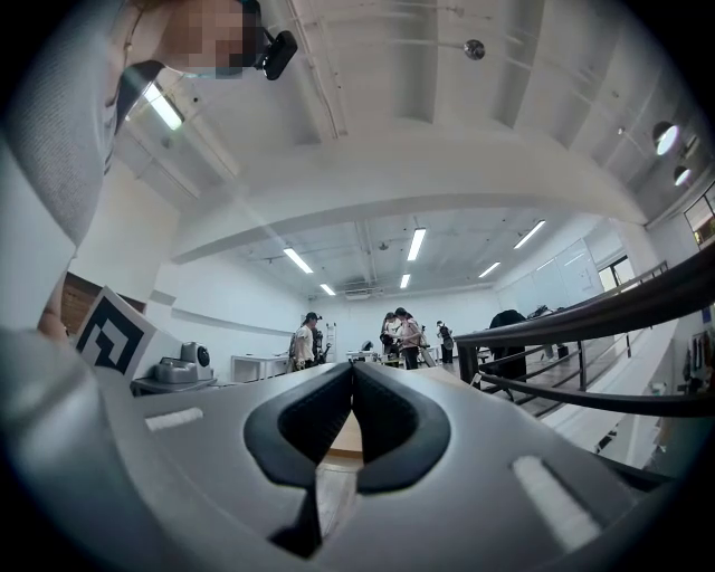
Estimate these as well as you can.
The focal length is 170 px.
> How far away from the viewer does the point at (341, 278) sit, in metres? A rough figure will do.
Around 5.45 metres
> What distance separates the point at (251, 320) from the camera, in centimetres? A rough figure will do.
Around 358 centimetres
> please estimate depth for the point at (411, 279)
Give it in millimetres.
Around 5355 millimetres
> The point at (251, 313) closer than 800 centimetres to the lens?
Yes
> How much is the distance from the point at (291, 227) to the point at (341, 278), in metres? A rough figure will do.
Around 4.04 metres
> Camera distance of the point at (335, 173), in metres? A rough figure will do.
Around 1.41 metres
